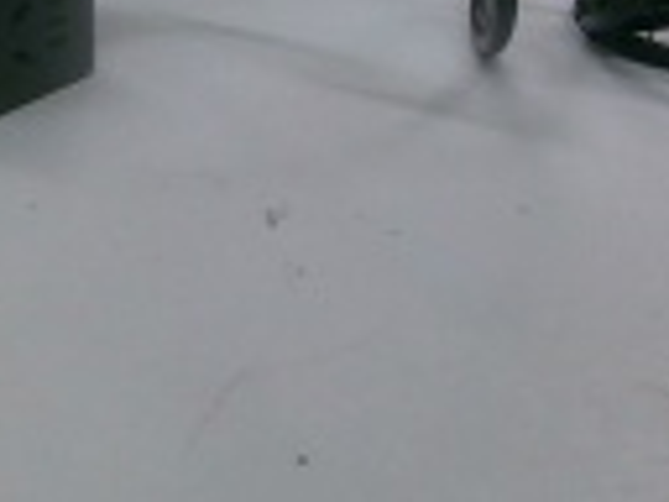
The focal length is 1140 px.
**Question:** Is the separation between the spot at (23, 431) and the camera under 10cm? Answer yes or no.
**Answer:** no

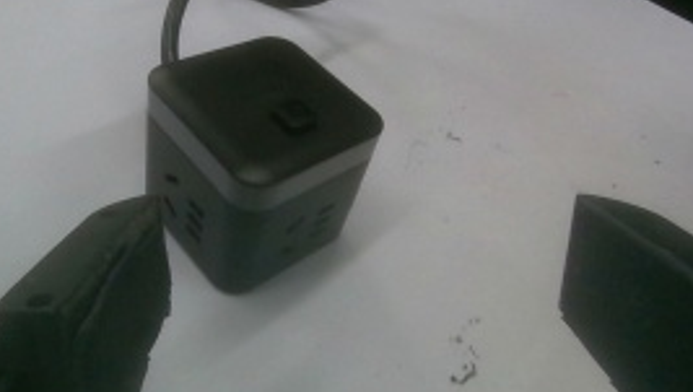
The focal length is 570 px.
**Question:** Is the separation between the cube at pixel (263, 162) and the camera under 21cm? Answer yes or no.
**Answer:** yes

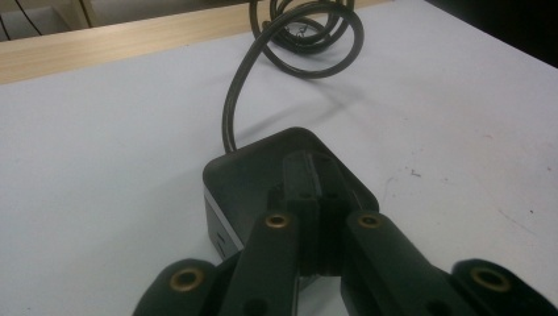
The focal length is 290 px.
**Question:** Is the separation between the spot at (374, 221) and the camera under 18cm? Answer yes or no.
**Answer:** yes

